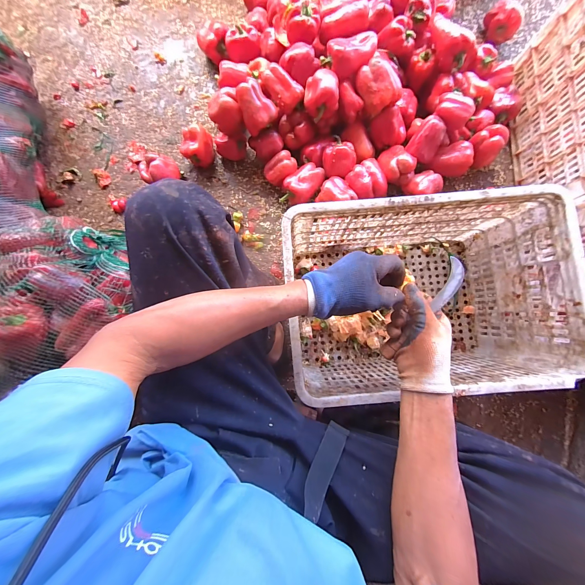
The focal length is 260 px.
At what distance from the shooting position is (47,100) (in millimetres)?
878

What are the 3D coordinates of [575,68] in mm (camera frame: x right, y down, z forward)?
(617, -488, 571)

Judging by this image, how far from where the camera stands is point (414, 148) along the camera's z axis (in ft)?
2.218

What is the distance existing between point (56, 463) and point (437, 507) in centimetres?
38.4

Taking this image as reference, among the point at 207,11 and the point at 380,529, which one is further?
the point at 207,11

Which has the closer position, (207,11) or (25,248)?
(25,248)

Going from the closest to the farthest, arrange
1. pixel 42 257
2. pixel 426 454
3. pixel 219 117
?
pixel 426 454, pixel 42 257, pixel 219 117

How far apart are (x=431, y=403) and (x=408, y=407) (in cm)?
3.2

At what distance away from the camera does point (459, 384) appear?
449 mm

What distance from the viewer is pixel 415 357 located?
36.5 centimetres

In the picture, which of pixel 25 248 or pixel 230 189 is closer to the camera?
pixel 25 248

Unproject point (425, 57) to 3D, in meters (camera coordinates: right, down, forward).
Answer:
(0.343, -0.606, 0.677)

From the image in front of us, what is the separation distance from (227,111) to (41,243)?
52.2cm

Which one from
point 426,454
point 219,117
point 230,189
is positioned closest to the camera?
point 426,454

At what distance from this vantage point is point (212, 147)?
76.0 centimetres

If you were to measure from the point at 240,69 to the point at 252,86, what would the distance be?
0.543ft

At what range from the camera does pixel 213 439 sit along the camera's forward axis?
1.222 ft

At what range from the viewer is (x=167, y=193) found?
12.27 inches

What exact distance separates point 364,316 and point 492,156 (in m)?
0.542

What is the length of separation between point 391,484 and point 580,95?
2.830ft

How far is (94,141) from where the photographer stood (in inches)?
32.96

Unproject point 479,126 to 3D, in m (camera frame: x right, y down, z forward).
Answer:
(0.478, -0.425, 0.670)

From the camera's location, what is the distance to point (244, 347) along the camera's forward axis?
0.396 metres
